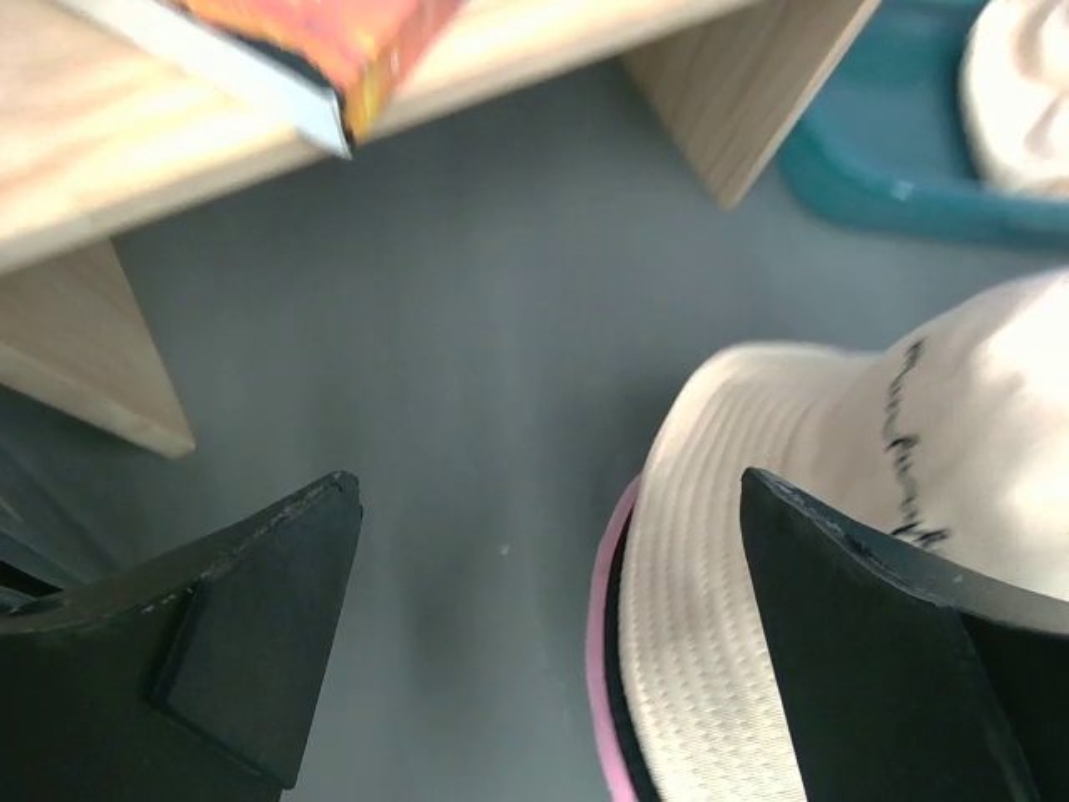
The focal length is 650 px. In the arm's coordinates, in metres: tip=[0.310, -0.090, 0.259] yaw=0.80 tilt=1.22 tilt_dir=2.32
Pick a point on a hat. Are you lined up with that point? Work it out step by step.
Hat: at (932, 438)
Where the gripper would land if lowered vertically: (499, 577)
Gap right in the image ≈ 0.105 m
Gap up in the image ≈ 0.017 m
Image right, in the arm's axes = (cos(yaw), sin(yaw)) = (cos(0.80), sin(0.80)) = (0.697, 0.717)
Image up, in the arm's axes = (-sin(yaw), cos(yaw)) = (-0.717, 0.697)
Move = gap right × image right + gap up × image up = 0.105 × (0.697, 0.717) + 0.017 × (-0.717, 0.697) = (0.061, 0.087) m
Goal = tip + move = (0.310, -0.090) + (0.061, 0.087) = (0.371, -0.003) m
Length of the move = √(0.061² + 0.087²) = 0.106 m
Lined up (within 0.02 m)? 0.106 ≥ 0.02, so no
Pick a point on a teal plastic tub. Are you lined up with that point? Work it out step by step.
Teal plastic tub: at (866, 167)
Where the gripper would land if lowered vertically: (499, 577)
Gap right in the image ≈ 0.201 m
Gap up in the image ≈ 0.223 m
Image right, in the arm's axes = (cos(yaw), sin(yaw)) = (cos(0.80), sin(0.80)) = (0.697, 0.717)
Image up, in the arm's axes = (-sin(yaw), cos(yaw)) = (-0.717, 0.697)
Move = gap right × image right + gap up × image up = 0.201 × (0.697, 0.717) + 0.223 × (-0.717, 0.697) = (-0.020, 0.300) m
Goal = tip + move = (0.310, -0.090) + (-0.020, 0.300) = (0.290, 0.210) m
Length of the move = √((-0.020)² + 0.300²) = 0.301 m
Lined up (within 0.02 m)? 0.301 ≥ 0.02, so no
